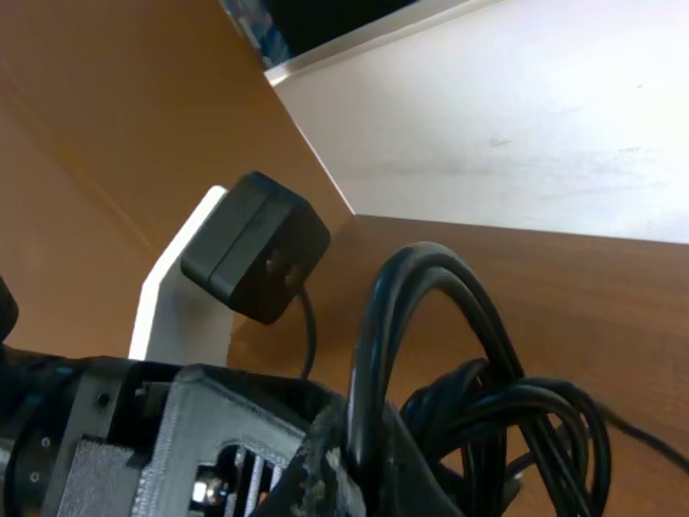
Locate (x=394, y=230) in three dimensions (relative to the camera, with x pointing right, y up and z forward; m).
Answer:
(0.110, 0.062, 1.021)

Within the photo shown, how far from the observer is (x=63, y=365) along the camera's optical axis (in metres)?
0.161

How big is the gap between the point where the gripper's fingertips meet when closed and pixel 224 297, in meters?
0.073

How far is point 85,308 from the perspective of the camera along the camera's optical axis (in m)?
0.879

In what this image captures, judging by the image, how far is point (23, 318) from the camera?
2.712ft

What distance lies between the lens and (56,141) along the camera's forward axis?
0.824 metres

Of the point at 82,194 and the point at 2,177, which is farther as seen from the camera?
the point at 82,194

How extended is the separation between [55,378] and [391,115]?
75.4 cm

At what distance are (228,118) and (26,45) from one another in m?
0.354

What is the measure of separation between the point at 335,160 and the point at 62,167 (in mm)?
535

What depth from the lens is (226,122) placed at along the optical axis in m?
0.991

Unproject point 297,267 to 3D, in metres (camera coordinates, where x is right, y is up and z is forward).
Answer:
(-0.017, -0.003, 0.174)

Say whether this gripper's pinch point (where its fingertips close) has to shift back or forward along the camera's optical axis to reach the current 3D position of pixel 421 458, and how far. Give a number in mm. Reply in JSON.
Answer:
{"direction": "back", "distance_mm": 26}

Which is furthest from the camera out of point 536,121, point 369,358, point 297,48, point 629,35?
point 297,48

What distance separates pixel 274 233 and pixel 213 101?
0.911 m

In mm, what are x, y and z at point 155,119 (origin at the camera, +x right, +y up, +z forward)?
(-363, 267, 911)

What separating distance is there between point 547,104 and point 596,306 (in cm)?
26.9

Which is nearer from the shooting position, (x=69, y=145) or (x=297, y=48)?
(x=69, y=145)

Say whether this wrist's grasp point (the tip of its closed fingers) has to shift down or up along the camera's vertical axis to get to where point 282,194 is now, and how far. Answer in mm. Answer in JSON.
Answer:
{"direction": "up", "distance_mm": 56}

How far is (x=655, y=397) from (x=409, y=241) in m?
0.552

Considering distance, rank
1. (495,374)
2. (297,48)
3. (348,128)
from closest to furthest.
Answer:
(495,374), (348,128), (297,48)

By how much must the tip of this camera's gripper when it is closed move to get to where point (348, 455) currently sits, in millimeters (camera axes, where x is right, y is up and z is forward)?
(-4, 5, -25)

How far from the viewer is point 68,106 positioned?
2.716ft

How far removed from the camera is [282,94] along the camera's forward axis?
3.402 feet

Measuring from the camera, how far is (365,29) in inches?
30.08

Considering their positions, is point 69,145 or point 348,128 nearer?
point 69,145

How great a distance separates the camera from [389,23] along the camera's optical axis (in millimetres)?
711
